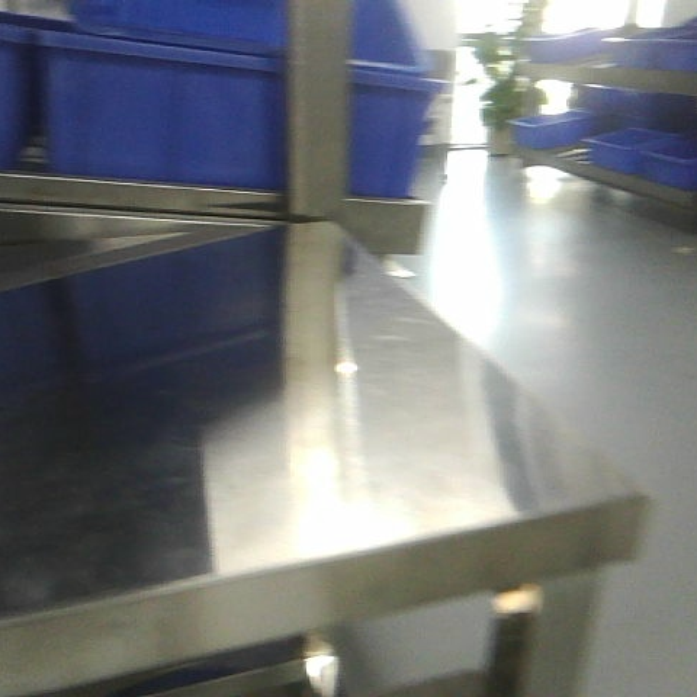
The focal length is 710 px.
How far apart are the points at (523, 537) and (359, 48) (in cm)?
60.6
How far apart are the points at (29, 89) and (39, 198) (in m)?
0.13
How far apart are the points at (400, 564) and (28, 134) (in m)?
0.72
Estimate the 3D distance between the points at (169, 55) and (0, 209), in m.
0.25
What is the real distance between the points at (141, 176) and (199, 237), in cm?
10.1
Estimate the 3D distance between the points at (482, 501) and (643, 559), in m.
0.08
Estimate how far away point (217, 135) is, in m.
0.83
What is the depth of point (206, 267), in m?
0.89
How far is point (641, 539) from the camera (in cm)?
31.7
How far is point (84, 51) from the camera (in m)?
0.76
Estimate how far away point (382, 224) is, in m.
0.89
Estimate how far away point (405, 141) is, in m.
0.90
